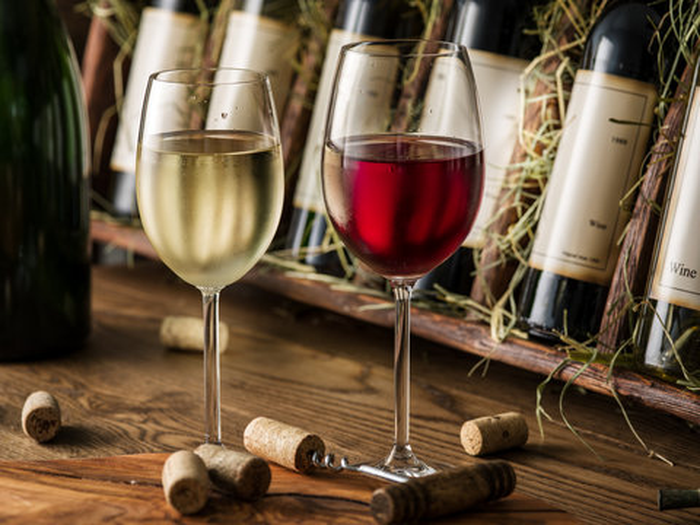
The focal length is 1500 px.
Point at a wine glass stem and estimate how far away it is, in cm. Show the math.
Position in the image: (401, 362)
Opposite edges: (401, 448), (403, 282)
Apparent size = √((403 - 401)² + (448 - 282)²) = 166 px
Physical size ≈ 8.9 cm
Distance = focal length × physical size / apparent size = 1500 × 8.9 / 166 = 80.4 cm
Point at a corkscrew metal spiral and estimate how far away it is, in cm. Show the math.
Position in the image: (353, 467)
Opposite edges: (311, 457), (407, 480)
Apparent size = √((407 - 311)² + (480 - 457)²) = 99 px
Physical size ≈ 5.3 cm
Distance = focal length × physical size / apparent size = 1500 × 5.3 / 99 = 80.3 cm
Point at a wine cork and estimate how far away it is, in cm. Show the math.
Position in the image: (282, 444)
Opposite edges: (245, 432), (321, 455)
Apparent size = √((321 - 245)² + (455 - 432)²) = 79 px
Physical size ≈ 4.3 cm
Distance = focal length × physical size / apparent size = 1500 × 4.3 / 79 = 81.6 cm
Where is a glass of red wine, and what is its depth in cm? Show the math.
Position in the image: (404, 178)
Opposite edges: (401, 473), (404, 41)
Apparent size = √((404 - 401)² + (473 - 41)²) = 432 px
Physical size ≈ 22.2 cm
Distance = focal length × physical size / apparent size = 1500 × 22.2 / 432 = 77.1 cm
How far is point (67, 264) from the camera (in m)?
1.02
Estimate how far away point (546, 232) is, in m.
0.92
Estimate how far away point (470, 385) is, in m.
0.96
